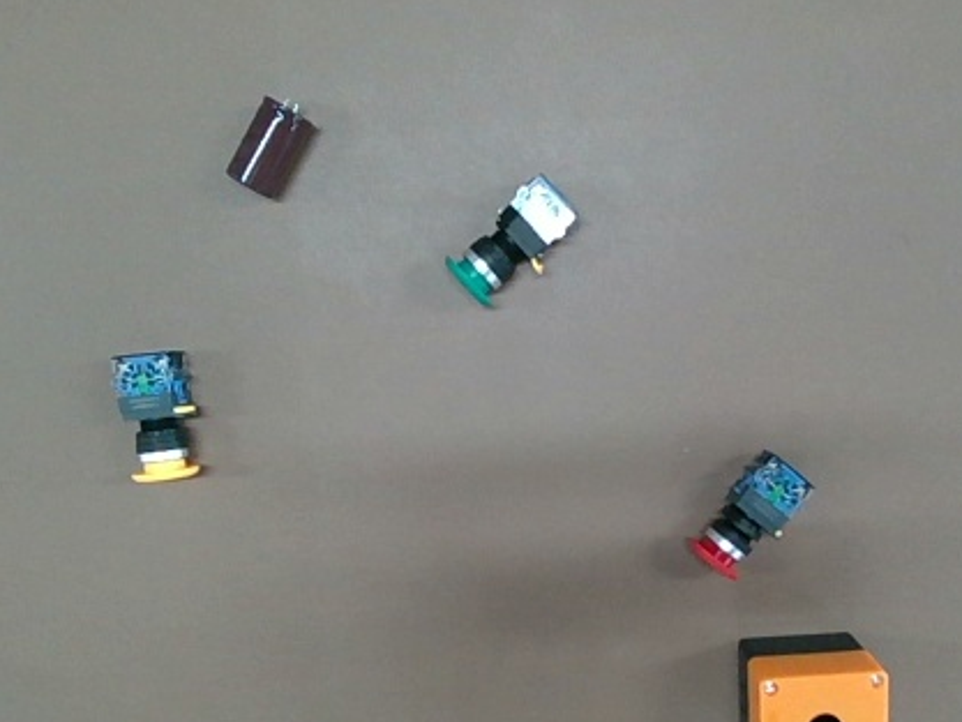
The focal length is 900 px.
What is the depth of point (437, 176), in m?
0.538
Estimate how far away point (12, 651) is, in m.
0.589
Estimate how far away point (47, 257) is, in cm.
54.6
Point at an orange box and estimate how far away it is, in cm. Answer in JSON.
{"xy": [815, 688], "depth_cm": 53.0}
